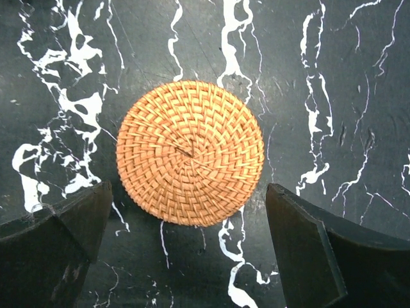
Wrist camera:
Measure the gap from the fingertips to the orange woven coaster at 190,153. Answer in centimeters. 3.8 centimeters.
